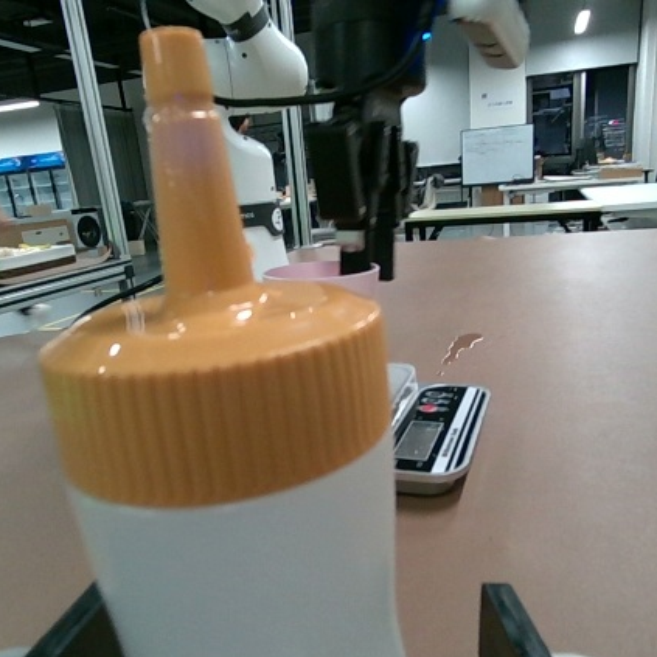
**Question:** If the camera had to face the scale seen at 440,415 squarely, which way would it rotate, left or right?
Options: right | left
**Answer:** right

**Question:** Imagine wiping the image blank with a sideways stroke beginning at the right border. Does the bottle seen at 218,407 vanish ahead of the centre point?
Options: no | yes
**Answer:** no

